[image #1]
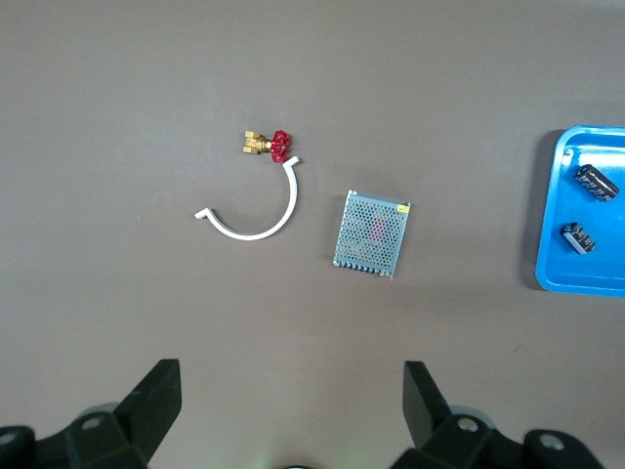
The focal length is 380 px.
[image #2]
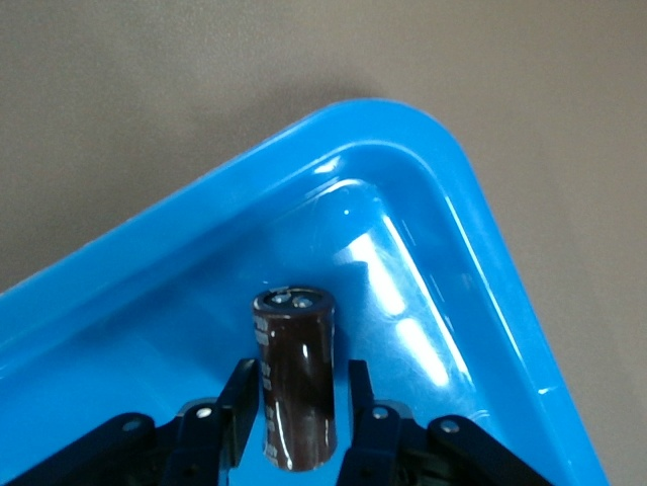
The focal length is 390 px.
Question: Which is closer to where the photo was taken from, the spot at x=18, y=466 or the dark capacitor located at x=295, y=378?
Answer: The dark capacitor located at x=295, y=378

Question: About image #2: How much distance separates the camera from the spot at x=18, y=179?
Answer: 13.5 cm

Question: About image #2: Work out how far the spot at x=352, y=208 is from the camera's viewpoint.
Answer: 14.8 cm

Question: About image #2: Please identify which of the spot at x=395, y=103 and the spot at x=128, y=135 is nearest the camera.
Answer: The spot at x=395, y=103

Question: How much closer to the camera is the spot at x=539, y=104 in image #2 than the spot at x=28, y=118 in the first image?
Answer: 49.9 cm

